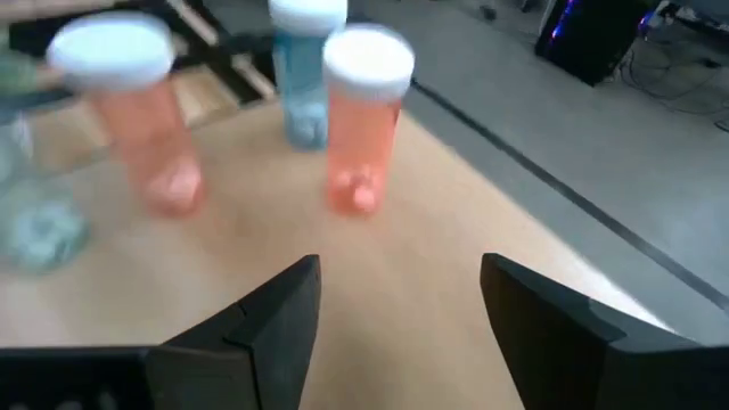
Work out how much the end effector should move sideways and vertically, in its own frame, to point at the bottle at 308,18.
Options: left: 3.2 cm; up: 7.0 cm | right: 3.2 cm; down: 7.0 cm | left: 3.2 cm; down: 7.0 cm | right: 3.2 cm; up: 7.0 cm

left: 3.2 cm; up: 7.0 cm

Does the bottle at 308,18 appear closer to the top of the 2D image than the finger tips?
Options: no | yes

yes

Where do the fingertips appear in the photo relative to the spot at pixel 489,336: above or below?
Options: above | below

above

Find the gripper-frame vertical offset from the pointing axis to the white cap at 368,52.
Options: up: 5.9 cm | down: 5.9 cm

up: 5.9 cm

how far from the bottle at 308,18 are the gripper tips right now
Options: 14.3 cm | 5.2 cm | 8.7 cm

8.7 cm

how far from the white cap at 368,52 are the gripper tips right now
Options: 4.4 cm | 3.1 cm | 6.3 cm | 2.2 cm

6.3 cm

